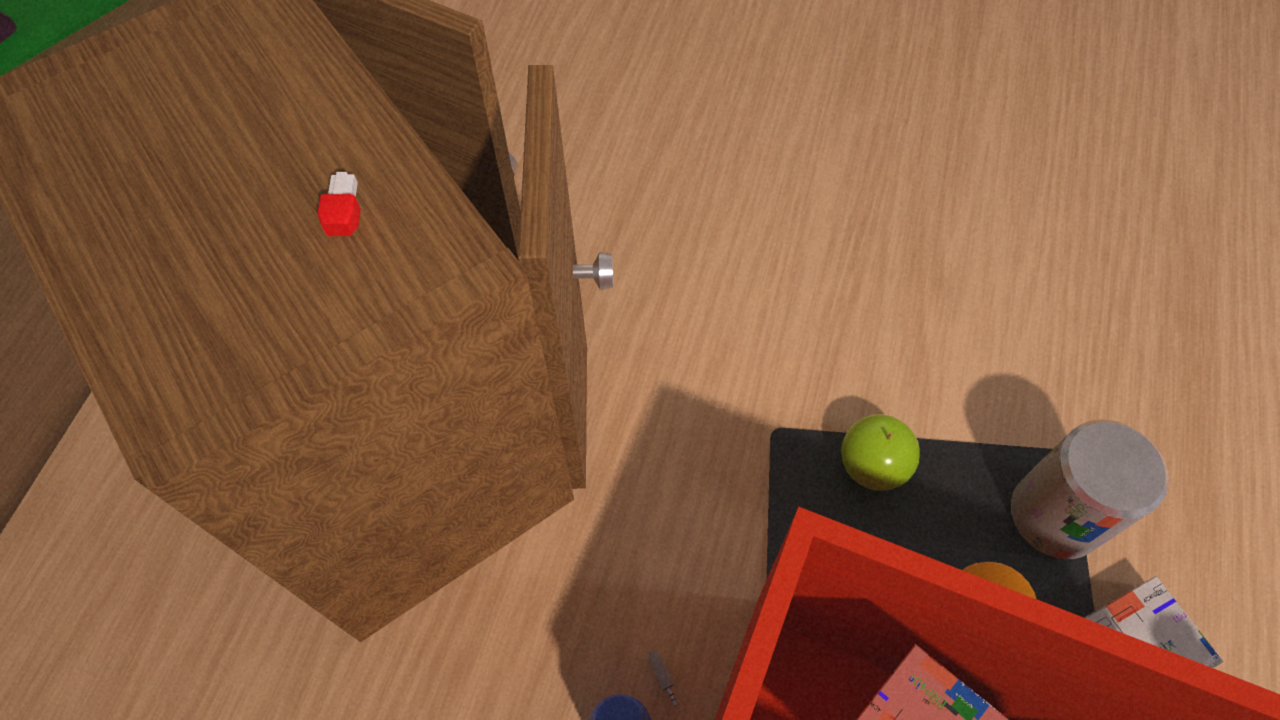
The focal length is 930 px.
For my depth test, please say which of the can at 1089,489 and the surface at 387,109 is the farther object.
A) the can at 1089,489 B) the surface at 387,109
A
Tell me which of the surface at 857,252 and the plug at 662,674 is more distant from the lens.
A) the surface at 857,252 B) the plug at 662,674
A
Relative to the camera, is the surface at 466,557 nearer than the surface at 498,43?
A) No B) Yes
B
